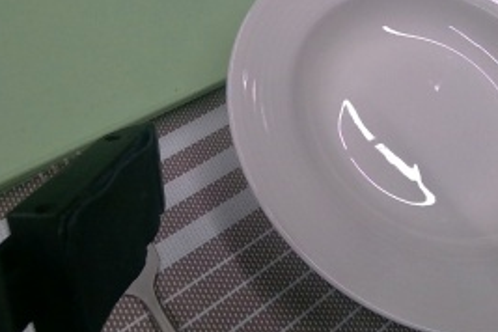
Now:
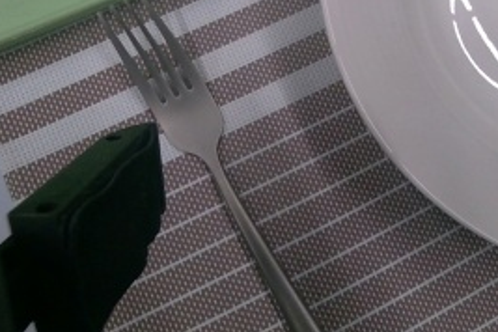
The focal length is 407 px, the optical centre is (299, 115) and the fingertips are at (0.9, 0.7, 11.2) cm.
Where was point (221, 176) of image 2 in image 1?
[159, 313]
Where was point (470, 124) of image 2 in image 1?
[374, 225]
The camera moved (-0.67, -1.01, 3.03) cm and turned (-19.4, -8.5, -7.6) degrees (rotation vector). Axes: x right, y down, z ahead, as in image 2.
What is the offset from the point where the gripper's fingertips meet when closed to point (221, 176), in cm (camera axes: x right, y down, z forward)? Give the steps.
Same point in image 1: (159, 313)
Lens distortion: small
Corrected for the turn = (159, 313) rotated by (19.4, 8.5, 7.6) degrees = (220, 144)
Shift in y = 144 - 176 = -32 px
Pixels from centre = 144 - 115 = 29 px
Depth = (focal length * move down - pixels from centre * move ahead) / shift = (407 * (-1.01) - 29 * 3.03) / (-32) = (-411.07 - 87.87) / (-32) = -498.94 / (-32) = 15.6 cm
Right of the camera = (x - centre x) * depth / focal length = (221 - 299) * 15.6 / 407 = -3.0 cm
Down from the camera = (y - centre y) * depth / focal length = (176 - 115) * 15.6 / 407 = 2.3 cm
From the fingertips = (right, down, depth) - fingertips = (-3.0, 2.3, 15.6) - (0.9, 0.7, 11.2) = (-3.9, 1.6, 4.4) cm
Is that point where the fingertips would close? no
